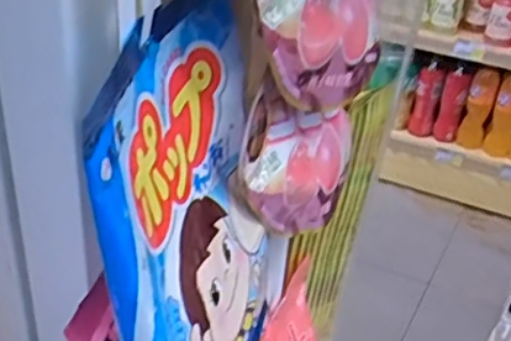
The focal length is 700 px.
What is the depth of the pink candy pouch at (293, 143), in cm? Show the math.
Endpoints: (267, 71), (293, 235)
Real size: about 8.4 cm
Size in pixels = sqrt((293 - 267)^2 + (235 - 71)^2) = 166 px
Depth = focal length * real size / size in pixels = 700 * 8.4 / 166 = 35.4 cm
